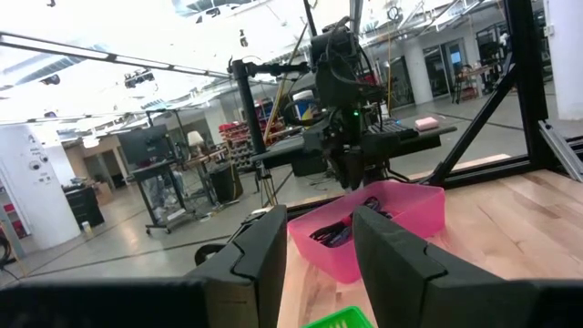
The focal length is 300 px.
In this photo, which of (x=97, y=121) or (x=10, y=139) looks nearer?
(x=10, y=139)

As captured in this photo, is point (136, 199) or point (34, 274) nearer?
point (34, 274)

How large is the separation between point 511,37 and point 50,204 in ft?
16.606

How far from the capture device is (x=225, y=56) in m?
4.464

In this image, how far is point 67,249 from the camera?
12.846ft

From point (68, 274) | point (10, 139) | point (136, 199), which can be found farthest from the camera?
point (136, 199)

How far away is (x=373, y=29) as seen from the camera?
172.54 inches

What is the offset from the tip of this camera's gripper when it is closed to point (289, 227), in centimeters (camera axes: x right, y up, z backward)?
(-2.0, -10.0, -47.6)

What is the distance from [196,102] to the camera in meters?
4.699

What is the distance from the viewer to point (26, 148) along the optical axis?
12.398 feet

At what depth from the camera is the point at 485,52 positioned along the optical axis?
4.512m

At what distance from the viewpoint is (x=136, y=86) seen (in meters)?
4.555

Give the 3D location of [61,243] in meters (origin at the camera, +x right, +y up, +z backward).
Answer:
(-3.216, -1.059, -4.032)

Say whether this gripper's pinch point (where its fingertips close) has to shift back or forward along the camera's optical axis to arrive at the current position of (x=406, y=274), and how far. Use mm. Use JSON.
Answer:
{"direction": "back", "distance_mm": 43}

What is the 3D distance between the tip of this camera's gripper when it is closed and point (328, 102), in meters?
0.378

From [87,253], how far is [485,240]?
4246mm

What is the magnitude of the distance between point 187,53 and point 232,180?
207.2cm

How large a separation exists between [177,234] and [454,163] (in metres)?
3.153

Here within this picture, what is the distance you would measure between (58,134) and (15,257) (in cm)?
191.8

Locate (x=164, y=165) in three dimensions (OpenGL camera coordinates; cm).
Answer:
(-153.0, 2.0, -347.0)

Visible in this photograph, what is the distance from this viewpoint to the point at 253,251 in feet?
0.227

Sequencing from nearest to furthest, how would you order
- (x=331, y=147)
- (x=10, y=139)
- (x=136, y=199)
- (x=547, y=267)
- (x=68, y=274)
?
(x=547, y=267), (x=331, y=147), (x=68, y=274), (x=10, y=139), (x=136, y=199)

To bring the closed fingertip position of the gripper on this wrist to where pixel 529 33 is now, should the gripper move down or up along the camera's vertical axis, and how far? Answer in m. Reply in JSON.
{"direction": "up", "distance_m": 0.291}

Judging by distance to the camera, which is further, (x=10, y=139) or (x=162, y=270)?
(x=10, y=139)

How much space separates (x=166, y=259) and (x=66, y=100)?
3.286 metres

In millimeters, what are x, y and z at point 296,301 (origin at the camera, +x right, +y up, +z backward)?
(4, -206, -453)

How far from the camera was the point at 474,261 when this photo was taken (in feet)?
1.367
